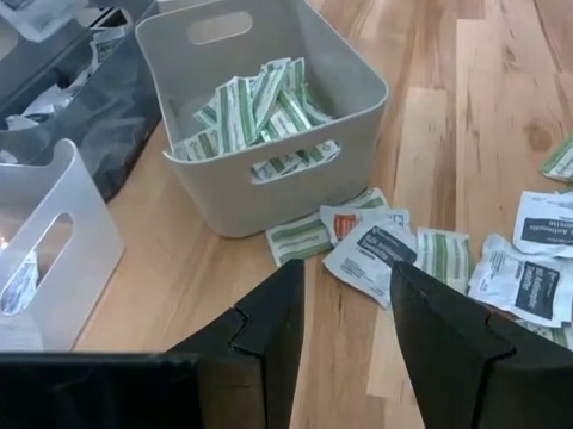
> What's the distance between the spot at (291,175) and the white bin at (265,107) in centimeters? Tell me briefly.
Somewhere around 8.8 centimeters.
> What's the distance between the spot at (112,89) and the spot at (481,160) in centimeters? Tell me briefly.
Somewhere around 29.0 centimeters.
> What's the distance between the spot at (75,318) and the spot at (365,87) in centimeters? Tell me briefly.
Somewhere around 23.4 centimeters.
